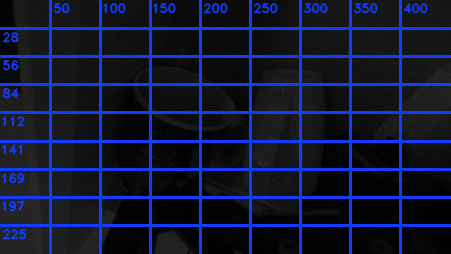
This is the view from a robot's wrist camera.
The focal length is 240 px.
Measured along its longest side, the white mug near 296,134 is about 11.3 cm.
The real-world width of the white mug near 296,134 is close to 6.4 cm.
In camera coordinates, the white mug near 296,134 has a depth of 18.6 cm.
